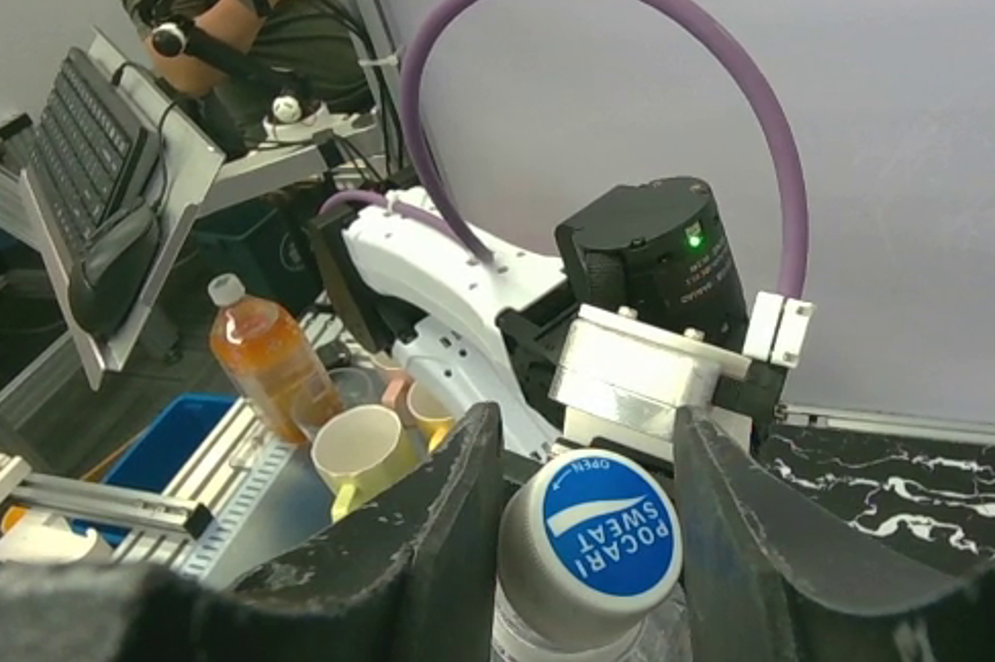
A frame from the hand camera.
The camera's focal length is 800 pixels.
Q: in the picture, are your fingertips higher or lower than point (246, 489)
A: higher
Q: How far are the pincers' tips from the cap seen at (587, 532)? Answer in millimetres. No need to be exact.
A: 25
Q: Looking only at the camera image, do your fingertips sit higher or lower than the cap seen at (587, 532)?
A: higher
